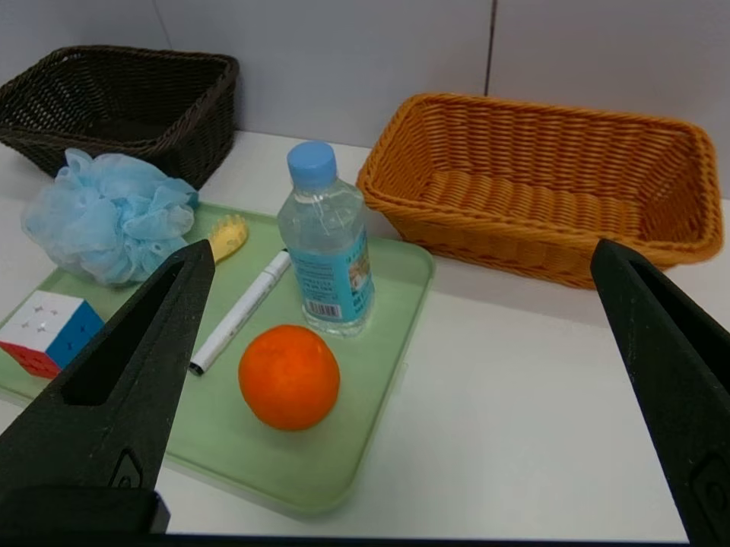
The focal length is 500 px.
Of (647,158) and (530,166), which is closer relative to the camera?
(647,158)

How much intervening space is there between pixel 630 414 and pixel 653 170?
258 mm

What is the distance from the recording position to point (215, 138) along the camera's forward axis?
0.62 metres

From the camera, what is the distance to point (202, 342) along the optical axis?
44.2 cm

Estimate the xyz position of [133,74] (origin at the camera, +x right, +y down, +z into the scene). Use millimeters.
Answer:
(-315, -271, 668)

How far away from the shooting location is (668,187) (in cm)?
47.6

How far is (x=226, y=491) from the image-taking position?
35.3 centimetres

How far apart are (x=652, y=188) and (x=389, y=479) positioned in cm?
38.4

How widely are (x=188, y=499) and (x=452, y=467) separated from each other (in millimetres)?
191

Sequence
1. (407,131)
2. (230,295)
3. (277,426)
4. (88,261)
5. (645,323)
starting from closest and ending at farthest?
1. (645,323)
2. (277,426)
3. (88,261)
4. (230,295)
5. (407,131)

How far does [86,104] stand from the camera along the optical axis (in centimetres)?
71.0

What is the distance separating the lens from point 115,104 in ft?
2.37

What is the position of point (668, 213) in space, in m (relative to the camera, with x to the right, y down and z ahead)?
(0.278, -0.055, 0.455)

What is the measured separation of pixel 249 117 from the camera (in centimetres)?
68.2

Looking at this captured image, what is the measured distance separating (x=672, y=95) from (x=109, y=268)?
1.812ft

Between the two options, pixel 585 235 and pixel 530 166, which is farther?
pixel 530 166

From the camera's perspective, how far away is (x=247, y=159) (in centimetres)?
65.4

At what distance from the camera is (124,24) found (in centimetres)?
64.9

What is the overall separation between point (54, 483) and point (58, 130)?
76.1 cm

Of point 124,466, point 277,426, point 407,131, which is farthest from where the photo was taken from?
point 407,131

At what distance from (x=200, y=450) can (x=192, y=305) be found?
30.3cm

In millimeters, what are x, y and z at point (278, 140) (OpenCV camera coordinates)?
(-119, -183, 680)

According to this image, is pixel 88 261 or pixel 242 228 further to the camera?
pixel 242 228
